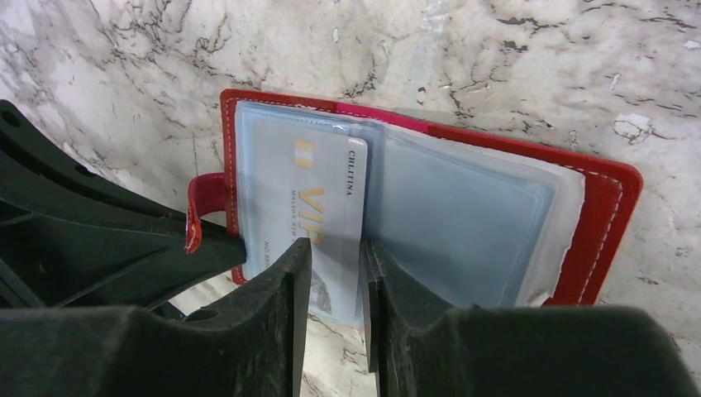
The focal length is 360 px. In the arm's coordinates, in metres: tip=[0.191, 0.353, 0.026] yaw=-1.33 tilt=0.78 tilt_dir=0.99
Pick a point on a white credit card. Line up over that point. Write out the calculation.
White credit card: at (302, 165)
Spot straight below the gripper: (337, 244)
Error right in the image ~ -0.015 m
Error up in the image ~ 0.032 m
Image right, in the arm's axes = (cos(yaw), sin(yaw)) = (cos(-1.33), sin(-1.33)) = (0.238, -0.971)
Image up, in the arm's axes = (-sin(yaw), cos(yaw)) = (0.971, 0.238)
Move = error right * image right + error up * image up = -0.015 * (0.238, -0.971) + 0.032 * (0.971, 0.238) = (0.028, 0.022) m
Target = tip + move = (0.191, 0.353) + (0.028, 0.022) = (0.219, 0.375) m
Distance to move = sqrt(0.028**2 + 0.022**2) = 0.036 m
Lined up before moving (within 0.02 m)? 0.036 >= 0.02, so no
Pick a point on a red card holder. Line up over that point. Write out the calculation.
Red card holder: at (614, 179)
Spot straight below the gripper: (337, 244)
Error right in the image ~ 0.089 m
Error up in the image ~ 0.040 m
Image right, in the arm's axes = (cos(yaw), sin(yaw)) = (cos(-1.33), sin(-1.33)) = (0.238, -0.971)
Image up, in the arm's axes = (-sin(yaw), cos(yaw)) = (0.971, 0.238)
Move = error right * image right + error up * image up = 0.089 * (0.238, -0.971) + 0.040 * (0.971, 0.238) = (0.060, -0.077) m
Target = tip + move = (0.191, 0.353) + (0.060, -0.077) = (0.251, 0.276) m
Distance to move = sqrt(0.060**2 + (-0.077)**2) = 0.098 m
Lined up before moving (within 0.02 m)? 0.098 >= 0.02, so no
